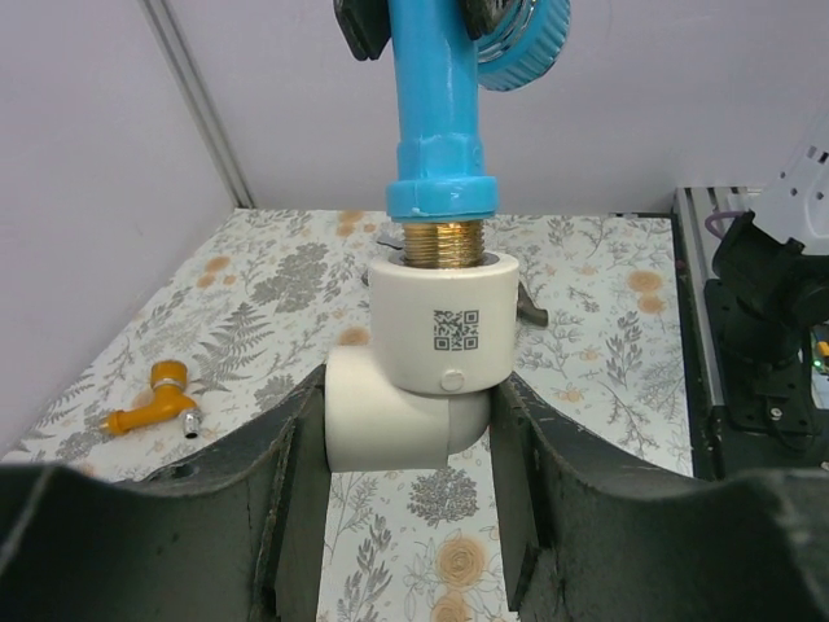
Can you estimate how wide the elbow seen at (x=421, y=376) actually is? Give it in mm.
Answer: 47mm
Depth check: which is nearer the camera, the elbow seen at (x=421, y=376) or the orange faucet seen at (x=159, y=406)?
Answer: the elbow
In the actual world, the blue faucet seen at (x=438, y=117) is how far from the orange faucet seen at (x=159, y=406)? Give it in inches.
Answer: 21.5in
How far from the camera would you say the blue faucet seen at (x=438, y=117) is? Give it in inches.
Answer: 4.4in
